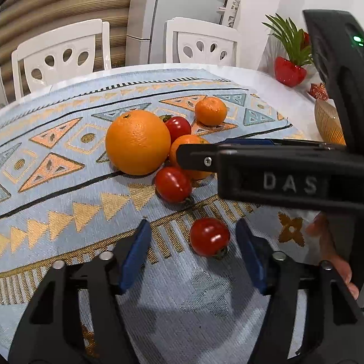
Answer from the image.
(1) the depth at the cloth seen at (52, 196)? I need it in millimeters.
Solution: Approximately 130 mm.
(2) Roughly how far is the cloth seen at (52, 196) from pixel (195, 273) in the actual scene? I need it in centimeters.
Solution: Estimated: 14.3 cm.
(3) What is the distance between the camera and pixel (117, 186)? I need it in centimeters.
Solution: The camera is 14.8 cm from pixel (117, 186).
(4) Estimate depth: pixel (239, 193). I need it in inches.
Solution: It's 2.6 in away.
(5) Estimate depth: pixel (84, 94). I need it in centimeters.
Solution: The camera is 23.8 cm from pixel (84, 94).
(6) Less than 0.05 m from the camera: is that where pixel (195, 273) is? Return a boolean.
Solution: False
